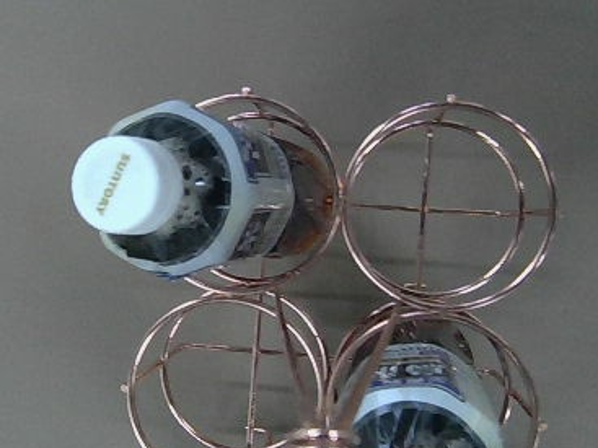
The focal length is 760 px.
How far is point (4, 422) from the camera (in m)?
0.473
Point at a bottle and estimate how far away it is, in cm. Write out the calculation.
Pixel: (186, 193)
Endpoints: (171, 276), (230, 124)
Span in the image = √((230 - 171)² + (276 - 124)²) = 163 px
True span ≈ 6.2 cm
Distance = focal length × true span / span in the image = 760 × 6.2 / 163 = 28.9 cm
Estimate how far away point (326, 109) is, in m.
0.456
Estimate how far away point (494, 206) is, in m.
0.449
